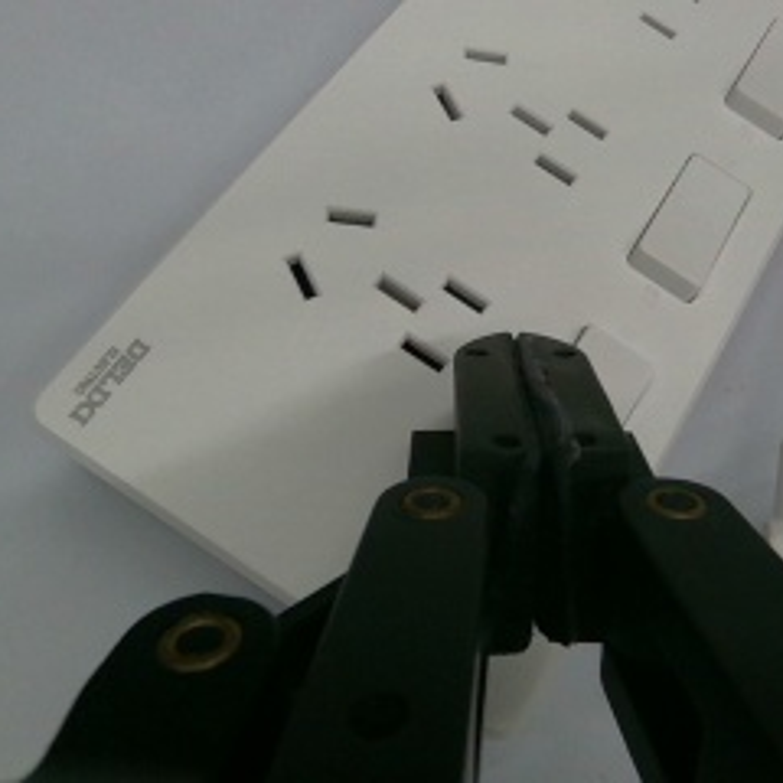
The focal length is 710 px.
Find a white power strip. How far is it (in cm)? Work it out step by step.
Pixel: (539, 171)
Edges: (329, 85), (687, 413)
Size in pixels = √((687 − 329)² + (413 − 85)²) = 486 px
True size ≈ 8.6 cm
Depth = focal length × true size / size in pixels = 710 × 8.6 / 486 = 12.6 cm
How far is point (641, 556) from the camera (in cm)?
6.9
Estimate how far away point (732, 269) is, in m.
0.130
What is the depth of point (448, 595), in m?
0.061
